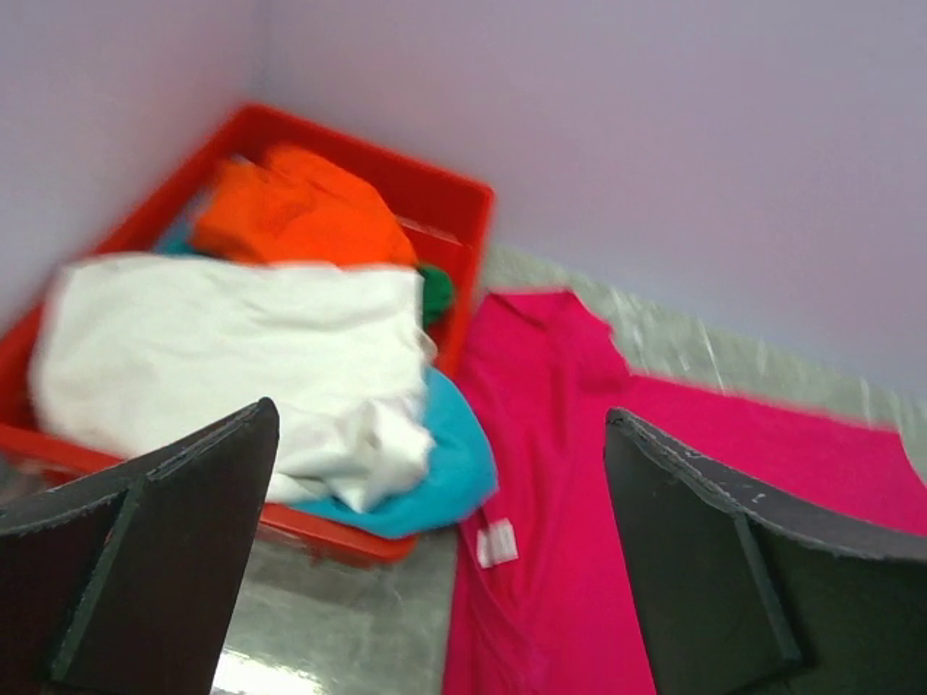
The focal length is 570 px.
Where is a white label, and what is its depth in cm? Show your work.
Location: (497, 549)
Edge pixels: (489, 524), (500, 562)
Apparent span = √((500 − 489)² + (562 − 524)²) = 40 px
Real span ≈ 2.9 cm
Depth = focal length × real span / apparent span = 570 × 2.9 / 40 = 41.3 cm
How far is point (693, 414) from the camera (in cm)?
60.6
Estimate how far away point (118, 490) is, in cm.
8.7
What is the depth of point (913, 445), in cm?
68.5
